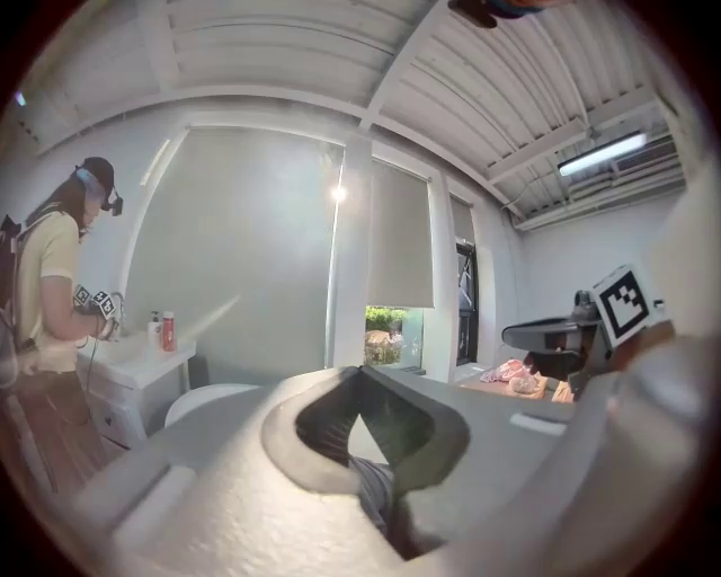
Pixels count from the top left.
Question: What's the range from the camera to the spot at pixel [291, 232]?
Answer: 111.7 cm

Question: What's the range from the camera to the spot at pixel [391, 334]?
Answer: 159.1 cm

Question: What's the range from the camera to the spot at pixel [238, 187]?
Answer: 98.4 cm

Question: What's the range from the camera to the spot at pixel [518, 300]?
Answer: 205.3 cm

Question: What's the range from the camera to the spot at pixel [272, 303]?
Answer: 101.9 cm

